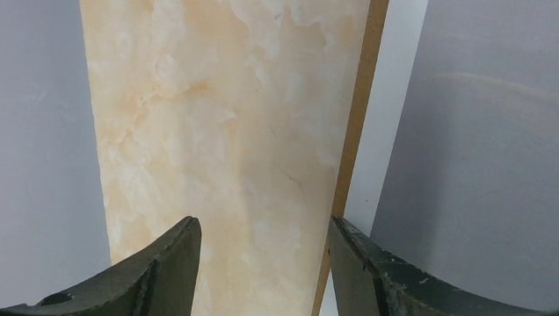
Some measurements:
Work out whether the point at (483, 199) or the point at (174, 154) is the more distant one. Looks like the point at (174, 154).
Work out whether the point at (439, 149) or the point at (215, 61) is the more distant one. Looks like the point at (215, 61).
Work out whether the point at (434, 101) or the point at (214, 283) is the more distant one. Looks like the point at (214, 283).
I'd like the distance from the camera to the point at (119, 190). Approximately 0.239 m.
